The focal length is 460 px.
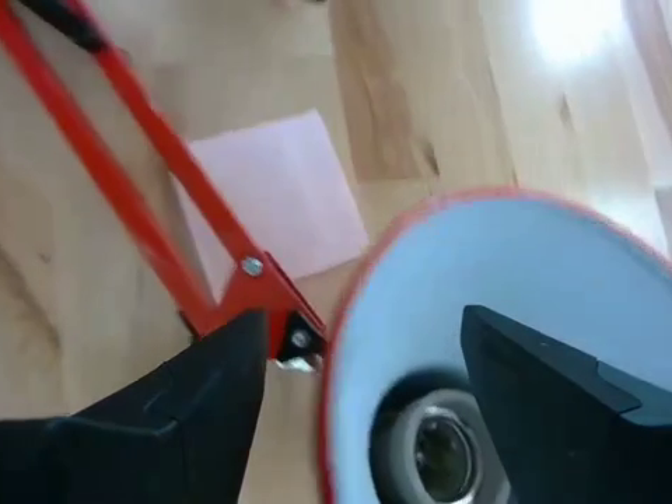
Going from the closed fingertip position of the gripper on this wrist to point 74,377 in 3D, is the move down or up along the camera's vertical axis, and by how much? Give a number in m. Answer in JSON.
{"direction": "down", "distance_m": 0.034}

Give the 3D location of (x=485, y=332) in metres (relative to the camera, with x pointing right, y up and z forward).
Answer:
(0.033, -0.018, 0.101)

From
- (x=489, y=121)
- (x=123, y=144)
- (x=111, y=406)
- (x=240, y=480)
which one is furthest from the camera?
(x=489, y=121)

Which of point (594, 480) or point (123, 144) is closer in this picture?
point (594, 480)

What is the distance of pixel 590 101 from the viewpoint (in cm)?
28.0

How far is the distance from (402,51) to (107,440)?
0.258 meters

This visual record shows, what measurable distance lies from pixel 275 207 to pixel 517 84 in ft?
0.541

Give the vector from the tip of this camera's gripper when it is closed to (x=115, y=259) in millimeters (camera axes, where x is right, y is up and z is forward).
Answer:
(-109, 15, 94)

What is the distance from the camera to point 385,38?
0.838ft

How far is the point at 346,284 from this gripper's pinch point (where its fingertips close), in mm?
114

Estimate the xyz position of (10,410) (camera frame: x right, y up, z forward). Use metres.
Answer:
(-0.132, -0.064, 0.183)

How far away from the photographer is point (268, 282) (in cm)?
17.1

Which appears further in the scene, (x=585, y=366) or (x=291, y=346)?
(x=291, y=346)

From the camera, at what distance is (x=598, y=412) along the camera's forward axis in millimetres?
65

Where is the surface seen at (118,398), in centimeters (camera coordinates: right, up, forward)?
(-3.0, -2.0, 6.4)

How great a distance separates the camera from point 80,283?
19.8cm

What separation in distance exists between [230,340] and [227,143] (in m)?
0.159

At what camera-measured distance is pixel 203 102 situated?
226 millimetres

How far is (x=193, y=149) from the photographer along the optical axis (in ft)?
0.719

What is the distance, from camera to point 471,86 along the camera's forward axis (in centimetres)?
26.2

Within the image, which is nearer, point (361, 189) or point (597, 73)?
point (361, 189)

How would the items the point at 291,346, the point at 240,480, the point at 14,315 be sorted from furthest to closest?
1. the point at 14,315
2. the point at 291,346
3. the point at 240,480

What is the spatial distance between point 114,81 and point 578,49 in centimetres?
27.1

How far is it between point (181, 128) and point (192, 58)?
39 millimetres

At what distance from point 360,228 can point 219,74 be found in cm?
10.6

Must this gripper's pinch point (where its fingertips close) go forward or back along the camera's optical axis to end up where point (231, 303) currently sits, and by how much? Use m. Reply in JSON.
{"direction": "forward", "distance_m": 0.063}

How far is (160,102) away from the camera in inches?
8.72
